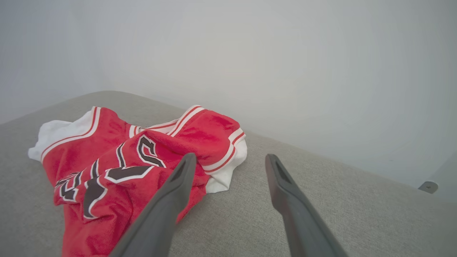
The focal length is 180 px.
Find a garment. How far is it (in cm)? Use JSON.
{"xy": [110, 160], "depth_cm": 18.8}
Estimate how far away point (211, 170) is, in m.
0.212
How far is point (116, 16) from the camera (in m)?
0.605
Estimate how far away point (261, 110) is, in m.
0.536
